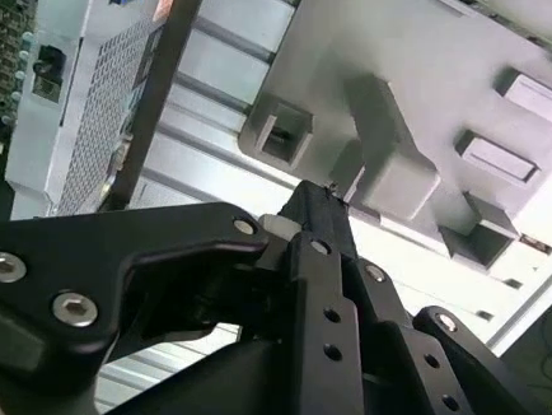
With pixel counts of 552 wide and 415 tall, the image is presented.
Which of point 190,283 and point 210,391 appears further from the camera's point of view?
point 190,283

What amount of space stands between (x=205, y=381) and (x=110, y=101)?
0.215m

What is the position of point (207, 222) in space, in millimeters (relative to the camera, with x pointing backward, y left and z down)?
(-108, 15, 3)

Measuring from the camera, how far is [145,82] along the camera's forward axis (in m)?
0.337

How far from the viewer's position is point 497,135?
1.161ft

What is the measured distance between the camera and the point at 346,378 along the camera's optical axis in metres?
0.078

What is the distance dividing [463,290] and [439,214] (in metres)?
0.087

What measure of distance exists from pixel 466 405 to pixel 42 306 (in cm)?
7.0

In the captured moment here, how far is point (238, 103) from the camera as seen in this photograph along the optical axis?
36.1 cm

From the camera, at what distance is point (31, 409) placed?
0.066 meters

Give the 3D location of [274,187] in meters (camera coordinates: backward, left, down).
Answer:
(-0.391, 0.001, -0.015)

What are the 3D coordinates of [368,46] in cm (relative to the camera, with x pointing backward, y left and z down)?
(-33.2, -6.0, -10.4)

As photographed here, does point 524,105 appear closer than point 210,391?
No

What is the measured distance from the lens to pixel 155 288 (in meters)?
0.097

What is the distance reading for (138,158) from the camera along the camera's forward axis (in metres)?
0.362

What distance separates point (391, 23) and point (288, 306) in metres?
0.273

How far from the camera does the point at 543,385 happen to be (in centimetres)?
157.4

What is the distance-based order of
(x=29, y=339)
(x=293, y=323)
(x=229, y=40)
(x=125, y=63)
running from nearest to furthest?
(x=29, y=339) → (x=293, y=323) → (x=125, y=63) → (x=229, y=40)

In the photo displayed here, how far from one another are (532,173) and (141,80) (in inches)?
10.78

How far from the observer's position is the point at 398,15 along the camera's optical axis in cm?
32.2

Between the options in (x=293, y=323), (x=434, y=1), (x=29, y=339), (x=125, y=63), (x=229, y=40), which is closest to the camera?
(x=29, y=339)

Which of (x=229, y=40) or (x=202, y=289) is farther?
(x=229, y=40)

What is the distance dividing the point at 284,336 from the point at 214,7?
286 mm
